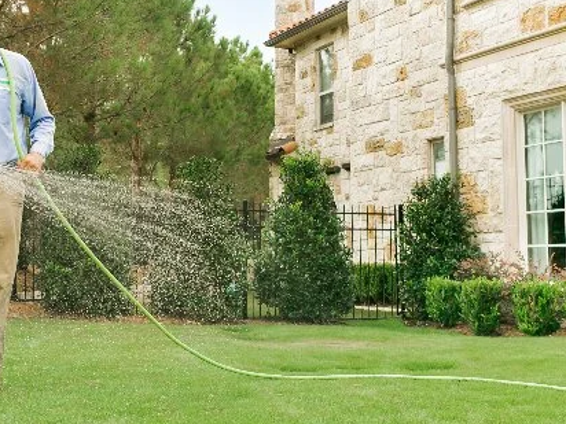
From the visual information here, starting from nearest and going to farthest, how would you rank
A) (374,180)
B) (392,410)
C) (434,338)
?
(392,410) → (434,338) → (374,180)

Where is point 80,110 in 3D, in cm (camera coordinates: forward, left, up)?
(1655, 376, 190)

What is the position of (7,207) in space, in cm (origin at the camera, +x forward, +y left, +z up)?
(414, 129, 2)

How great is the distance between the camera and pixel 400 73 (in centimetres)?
1216

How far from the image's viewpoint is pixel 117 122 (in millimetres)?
18838

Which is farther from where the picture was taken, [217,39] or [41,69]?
[217,39]

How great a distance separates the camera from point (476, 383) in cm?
458

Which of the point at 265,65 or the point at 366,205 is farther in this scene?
the point at 265,65

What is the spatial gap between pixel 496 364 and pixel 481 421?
2280 millimetres

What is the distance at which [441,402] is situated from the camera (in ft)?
12.8

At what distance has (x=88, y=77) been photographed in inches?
581

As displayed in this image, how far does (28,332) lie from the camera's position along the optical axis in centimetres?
770

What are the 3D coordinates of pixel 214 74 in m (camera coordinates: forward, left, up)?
(22.41, 1.69, 3.40)

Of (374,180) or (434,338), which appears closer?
(434,338)

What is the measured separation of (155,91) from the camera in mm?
18916

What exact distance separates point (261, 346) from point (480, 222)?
4.35m

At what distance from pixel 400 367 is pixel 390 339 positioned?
8.22 feet

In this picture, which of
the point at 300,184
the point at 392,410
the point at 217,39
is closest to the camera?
the point at 392,410

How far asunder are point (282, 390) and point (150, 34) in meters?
14.4

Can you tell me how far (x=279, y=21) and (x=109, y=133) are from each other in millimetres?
6196

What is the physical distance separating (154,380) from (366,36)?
9336mm

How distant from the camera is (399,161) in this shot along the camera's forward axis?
12.3m

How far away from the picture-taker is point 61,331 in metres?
8.00
